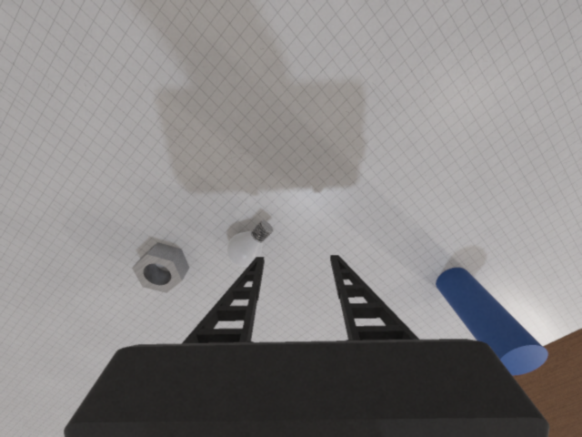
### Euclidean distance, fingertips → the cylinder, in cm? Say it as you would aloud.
Sixteen centimetres

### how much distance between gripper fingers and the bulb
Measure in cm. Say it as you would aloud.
Six centimetres

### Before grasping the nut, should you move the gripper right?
No

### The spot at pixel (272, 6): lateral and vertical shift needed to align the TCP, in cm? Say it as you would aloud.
Left by two centimetres, up by fifteen centimetres

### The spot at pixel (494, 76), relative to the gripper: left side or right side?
Right

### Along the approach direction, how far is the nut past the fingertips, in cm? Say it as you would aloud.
Five centimetres

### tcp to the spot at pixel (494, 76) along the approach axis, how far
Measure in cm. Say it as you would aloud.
Seven centimetres

